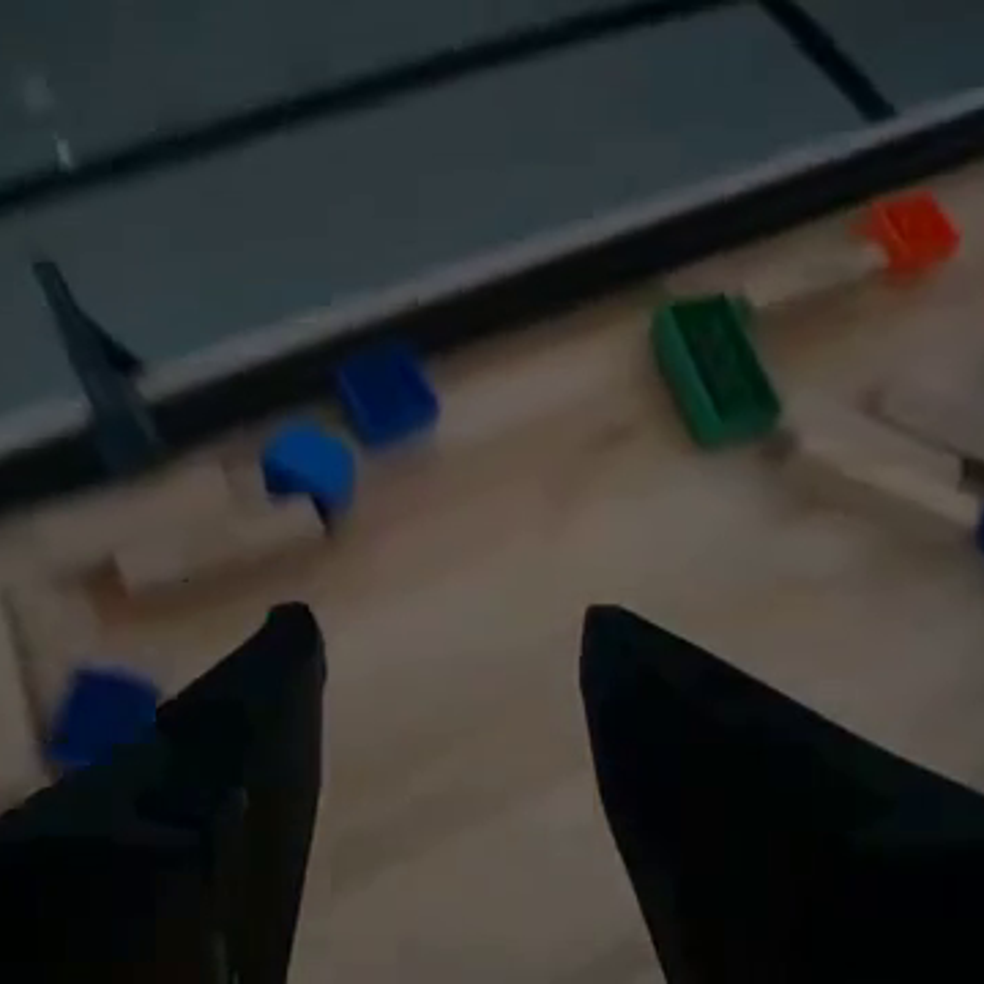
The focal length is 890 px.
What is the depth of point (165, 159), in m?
1.531
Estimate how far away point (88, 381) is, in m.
0.343
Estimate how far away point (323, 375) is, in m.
0.367
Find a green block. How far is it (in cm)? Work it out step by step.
Location: (717, 381)
Endpoints: (692, 302), (738, 442)
Apparent size = √((738 - 692)² + (442 - 302)²) = 147 px
True size ≈ 6.4 cm
Distance = focal length · true size / apparent size = 890 · 6.4 / 147 = 38.7 cm
